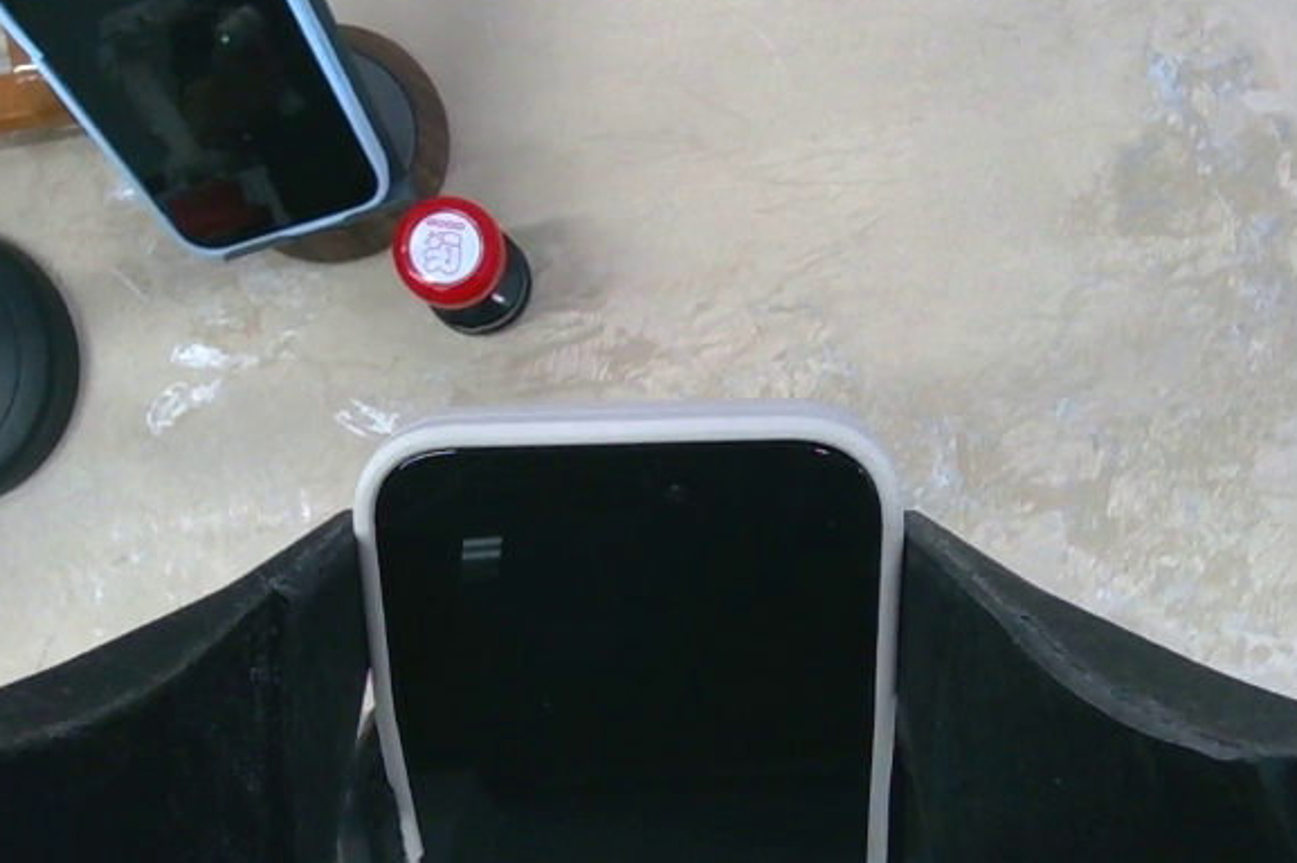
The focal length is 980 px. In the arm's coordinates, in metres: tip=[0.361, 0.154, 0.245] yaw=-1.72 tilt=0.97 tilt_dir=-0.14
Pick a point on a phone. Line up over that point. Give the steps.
Phone: pixel (628, 560)
Where the gripper would land: (632, 531)
Gap right in the picture ≈ 0.001 m
Gap up in the picture ≈ -0.004 m
Picture right, in the arm's axes = (cos(yaw), sin(yaw)) = (cos(-1.72), sin(-1.72)) = (-0.149, -0.989)
Picture up, in the arm's axes = (-sin(yaw), cos(yaw)) = (0.989, -0.149)
Move = gap right × picture right + gap up × picture up = 0.001 × (-0.149, -0.989) + (-0.004) × (0.989, -0.149) = (-0.004, 0.000) m
New position = tip + move = (0.361, 0.154) + (-0.004, 0.000) = (0.357, 0.154) m
Distance to move = √((-0.004)² + 0.000²) = 0.004 m
Lined up before the move (within 0.02 m)? 0.004 < 0.02, so yes
